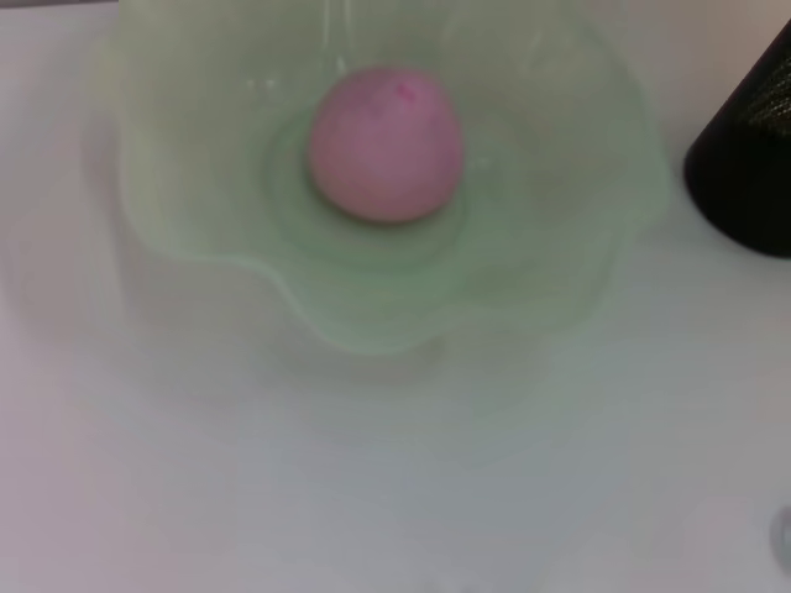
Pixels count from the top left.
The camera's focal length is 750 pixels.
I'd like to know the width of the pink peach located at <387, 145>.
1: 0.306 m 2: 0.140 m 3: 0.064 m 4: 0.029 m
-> 3
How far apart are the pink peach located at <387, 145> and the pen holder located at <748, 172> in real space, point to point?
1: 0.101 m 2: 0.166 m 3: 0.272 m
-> 2
